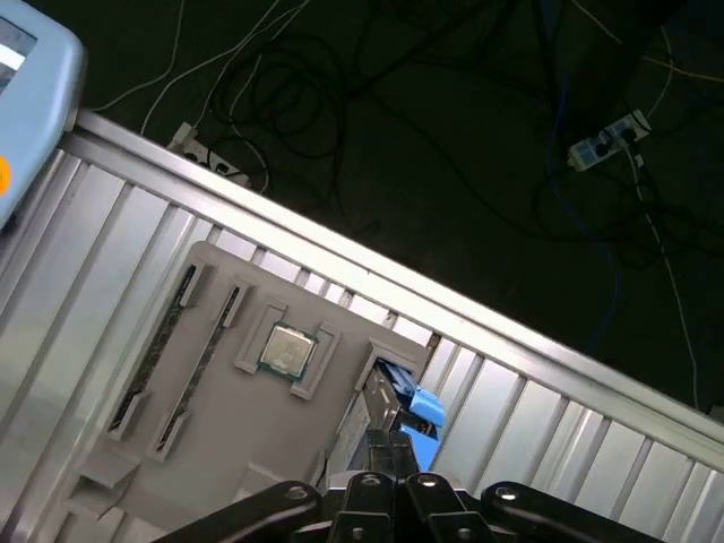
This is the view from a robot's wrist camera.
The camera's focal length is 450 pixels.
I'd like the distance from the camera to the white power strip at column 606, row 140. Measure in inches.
47.5 inches
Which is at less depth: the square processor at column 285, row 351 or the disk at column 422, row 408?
the disk
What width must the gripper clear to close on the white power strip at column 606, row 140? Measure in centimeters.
7.7 centimeters
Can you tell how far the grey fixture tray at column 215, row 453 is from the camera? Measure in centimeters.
35.2 centimeters
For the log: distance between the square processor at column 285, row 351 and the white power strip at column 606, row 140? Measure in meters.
1.207 meters
